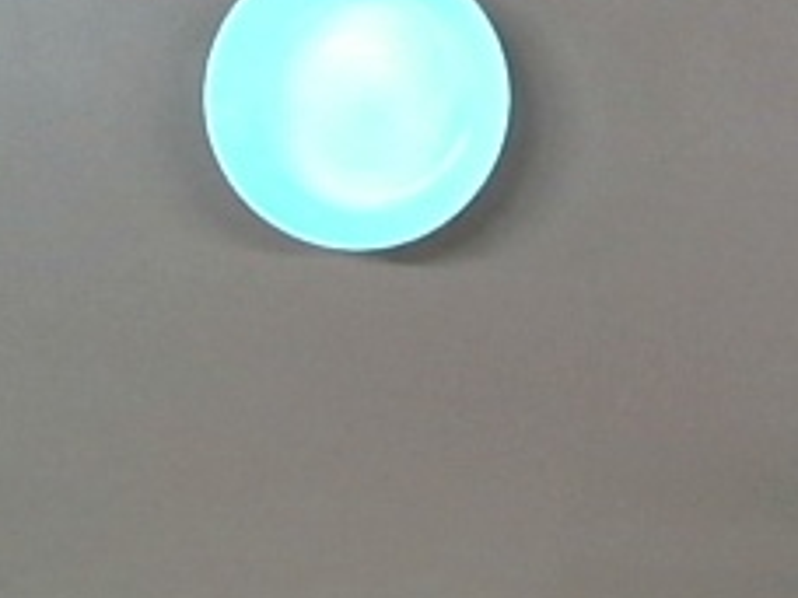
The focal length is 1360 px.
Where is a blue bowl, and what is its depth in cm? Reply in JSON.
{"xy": [355, 85], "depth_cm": 56.8}
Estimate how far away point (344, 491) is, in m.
0.583
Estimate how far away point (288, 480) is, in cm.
58.3
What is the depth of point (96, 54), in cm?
57.8
